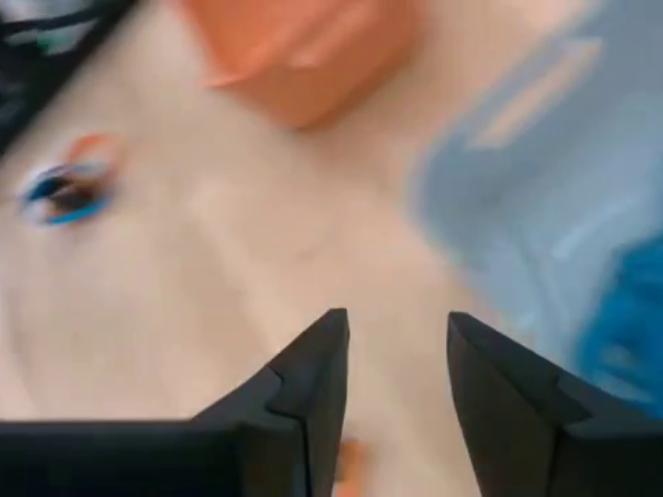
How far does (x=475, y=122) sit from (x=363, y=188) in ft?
0.24

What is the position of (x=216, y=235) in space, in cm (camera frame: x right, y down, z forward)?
(-7.7, -0.9, 30.9)

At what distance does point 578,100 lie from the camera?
0.22 metres

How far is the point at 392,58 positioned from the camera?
0.876 ft

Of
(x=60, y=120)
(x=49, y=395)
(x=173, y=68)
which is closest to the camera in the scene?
(x=49, y=395)

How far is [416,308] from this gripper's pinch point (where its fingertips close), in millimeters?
129

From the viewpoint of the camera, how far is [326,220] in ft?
0.89

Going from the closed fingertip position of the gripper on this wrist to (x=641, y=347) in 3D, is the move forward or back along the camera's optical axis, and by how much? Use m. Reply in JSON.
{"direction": "forward", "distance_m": 0.058}

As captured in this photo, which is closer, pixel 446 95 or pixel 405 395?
pixel 405 395

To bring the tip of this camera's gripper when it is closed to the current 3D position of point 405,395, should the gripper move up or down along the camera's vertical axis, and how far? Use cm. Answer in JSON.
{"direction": "down", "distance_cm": 5.6}

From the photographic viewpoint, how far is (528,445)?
0.212ft

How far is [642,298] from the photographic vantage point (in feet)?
0.55

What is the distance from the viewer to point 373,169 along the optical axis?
0.873ft

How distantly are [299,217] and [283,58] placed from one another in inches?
3.72

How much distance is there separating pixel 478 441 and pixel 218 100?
317 millimetres

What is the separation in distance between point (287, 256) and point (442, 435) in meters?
0.14

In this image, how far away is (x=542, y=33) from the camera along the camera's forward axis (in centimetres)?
23.8

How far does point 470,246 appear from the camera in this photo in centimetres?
22.7

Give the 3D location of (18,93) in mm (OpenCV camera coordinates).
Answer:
(-289, -144, 433)

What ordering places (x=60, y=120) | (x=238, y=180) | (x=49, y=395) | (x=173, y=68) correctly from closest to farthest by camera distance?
(x=238, y=180)
(x=49, y=395)
(x=173, y=68)
(x=60, y=120)

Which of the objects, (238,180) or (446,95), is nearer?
(446,95)

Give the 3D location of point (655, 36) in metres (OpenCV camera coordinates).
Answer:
(0.159, -0.104, 0.208)

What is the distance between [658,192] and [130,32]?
16.98 inches

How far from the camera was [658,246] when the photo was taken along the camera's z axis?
18.1 centimetres

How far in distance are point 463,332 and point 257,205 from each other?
0.23 meters

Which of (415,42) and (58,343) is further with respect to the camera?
(58,343)

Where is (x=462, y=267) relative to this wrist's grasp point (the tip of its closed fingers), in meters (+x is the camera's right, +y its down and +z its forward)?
(0.050, -0.010, 0.120)
